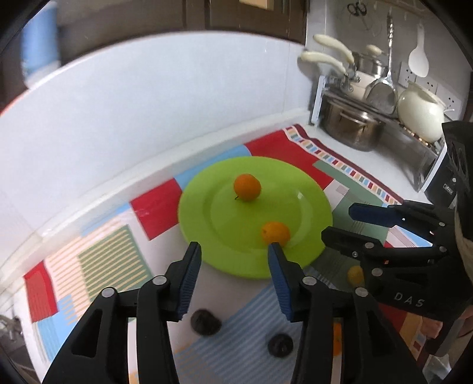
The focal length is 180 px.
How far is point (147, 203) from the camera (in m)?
0.259
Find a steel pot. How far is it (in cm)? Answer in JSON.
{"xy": [352, 130], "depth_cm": 38.0}
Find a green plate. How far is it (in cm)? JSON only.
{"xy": [296, 192], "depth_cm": 27.8}
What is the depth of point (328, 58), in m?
0.289
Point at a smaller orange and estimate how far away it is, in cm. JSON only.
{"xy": [275, 233], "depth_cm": 19.2}
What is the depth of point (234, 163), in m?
0.313
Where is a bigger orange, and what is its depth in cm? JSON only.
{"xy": [247, 191], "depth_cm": 24.5}
